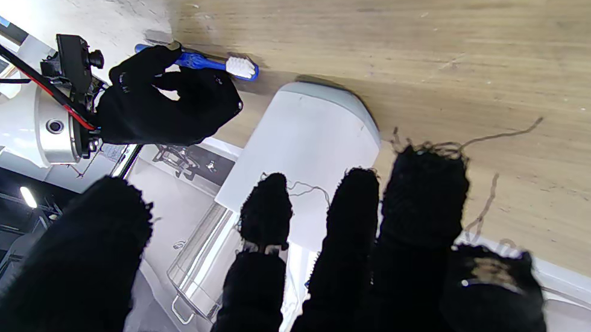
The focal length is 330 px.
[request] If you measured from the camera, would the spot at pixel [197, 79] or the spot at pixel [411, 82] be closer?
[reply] The spot at pixel [411, 82] is nearer the lens.
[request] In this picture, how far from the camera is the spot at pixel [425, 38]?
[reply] Depth: 5.9 inches.
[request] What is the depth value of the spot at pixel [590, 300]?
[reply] Approximately 14.3 inches.
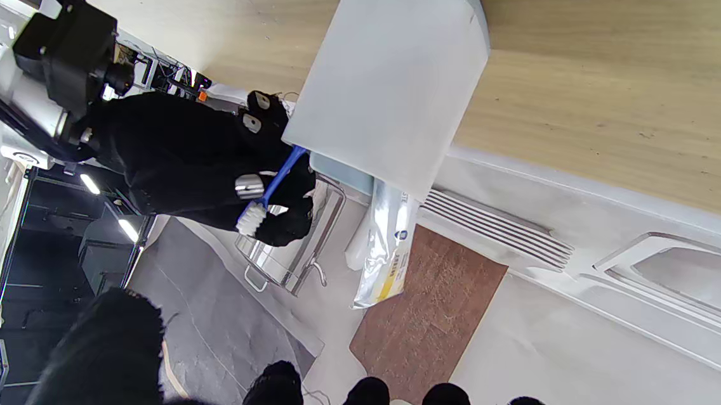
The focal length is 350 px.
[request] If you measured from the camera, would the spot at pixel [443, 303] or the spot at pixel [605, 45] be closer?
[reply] The spot at pixel [605, 45] is nearer the lens.
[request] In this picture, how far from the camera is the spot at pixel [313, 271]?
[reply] Depth: 25.5 inches.
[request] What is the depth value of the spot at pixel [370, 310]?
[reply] Approximately 22.1 inches.
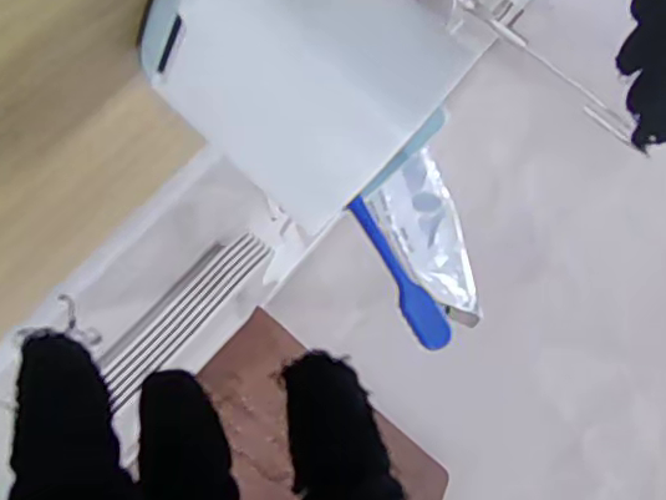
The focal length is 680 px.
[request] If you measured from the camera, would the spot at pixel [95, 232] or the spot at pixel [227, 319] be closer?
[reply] The spot at pixel [95, 232] is nearer the lens.
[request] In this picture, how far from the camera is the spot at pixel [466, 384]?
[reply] Depth: 26.7 inches.
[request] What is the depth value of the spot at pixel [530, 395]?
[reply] Approximately 27.6 inches.
